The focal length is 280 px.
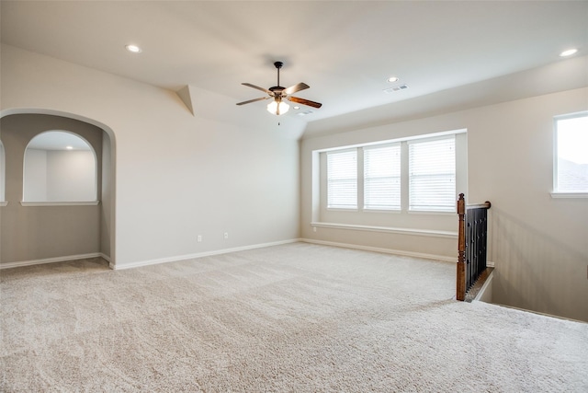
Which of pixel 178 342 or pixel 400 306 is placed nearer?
pixel 178 342

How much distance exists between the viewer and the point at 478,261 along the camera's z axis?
4.05m

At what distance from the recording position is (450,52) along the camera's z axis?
11.8 feet

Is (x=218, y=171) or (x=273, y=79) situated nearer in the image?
(x=273, y=79)

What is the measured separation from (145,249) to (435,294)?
4.48m

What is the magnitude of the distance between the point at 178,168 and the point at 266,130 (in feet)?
7.64

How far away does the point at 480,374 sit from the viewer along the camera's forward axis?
6.15ft

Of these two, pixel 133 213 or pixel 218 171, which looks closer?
pixel 133 213

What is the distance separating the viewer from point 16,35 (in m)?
3.34

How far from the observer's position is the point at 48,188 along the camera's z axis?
9.16m

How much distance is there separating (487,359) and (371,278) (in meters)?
2.06

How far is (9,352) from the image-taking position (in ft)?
6.96

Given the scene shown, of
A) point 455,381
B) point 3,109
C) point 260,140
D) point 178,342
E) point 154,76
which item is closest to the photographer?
point 455,381

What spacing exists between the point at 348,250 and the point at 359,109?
3064mm

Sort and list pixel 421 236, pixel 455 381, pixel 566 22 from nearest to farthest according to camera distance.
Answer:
pixel 455 381, pixel 566 22, pixel 421 236

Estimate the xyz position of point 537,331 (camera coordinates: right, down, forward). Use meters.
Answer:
(2.11, 1.17, 2.44)

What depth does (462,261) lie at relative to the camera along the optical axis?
10.5 feet

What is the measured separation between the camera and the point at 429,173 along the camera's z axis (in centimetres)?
575

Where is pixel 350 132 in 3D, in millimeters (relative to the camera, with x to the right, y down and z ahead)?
(1327, -1488, 6609)

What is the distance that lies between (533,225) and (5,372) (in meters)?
6.07

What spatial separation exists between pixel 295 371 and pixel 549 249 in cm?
430

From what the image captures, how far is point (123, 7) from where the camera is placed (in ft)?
9.21

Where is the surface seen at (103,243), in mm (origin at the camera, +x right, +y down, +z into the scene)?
(-3764, 925, 5559)
